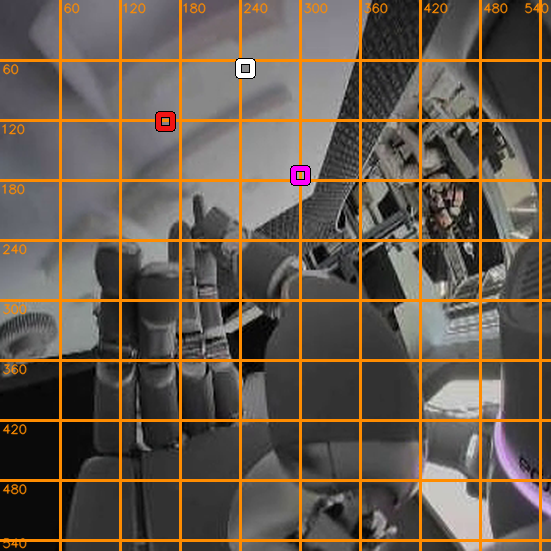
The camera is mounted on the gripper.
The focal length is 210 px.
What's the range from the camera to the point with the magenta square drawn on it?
203mm.
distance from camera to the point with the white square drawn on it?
80mm.
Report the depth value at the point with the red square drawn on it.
79mm.
